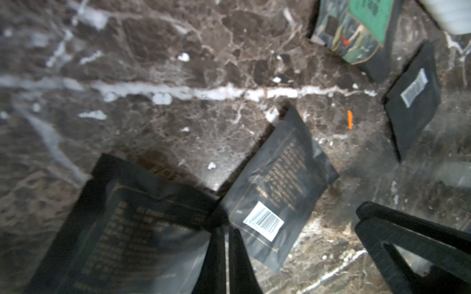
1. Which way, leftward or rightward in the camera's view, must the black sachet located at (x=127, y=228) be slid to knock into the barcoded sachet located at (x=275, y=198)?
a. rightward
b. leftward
a
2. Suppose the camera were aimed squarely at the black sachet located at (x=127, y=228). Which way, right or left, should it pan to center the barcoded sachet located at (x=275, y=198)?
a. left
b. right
b
